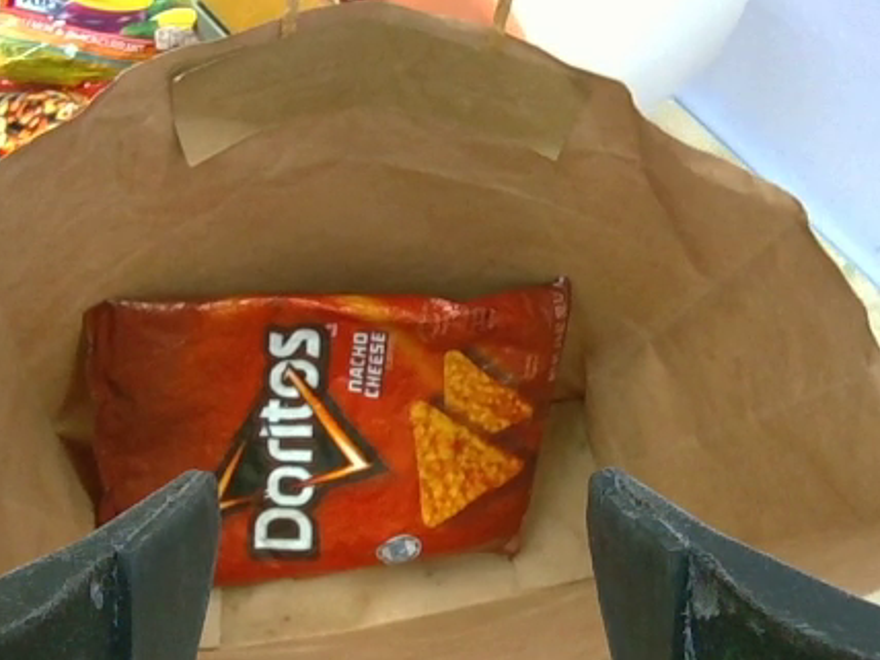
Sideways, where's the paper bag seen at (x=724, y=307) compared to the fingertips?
Right: 13.1 centimetres.
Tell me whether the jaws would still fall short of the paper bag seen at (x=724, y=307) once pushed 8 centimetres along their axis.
Yes.
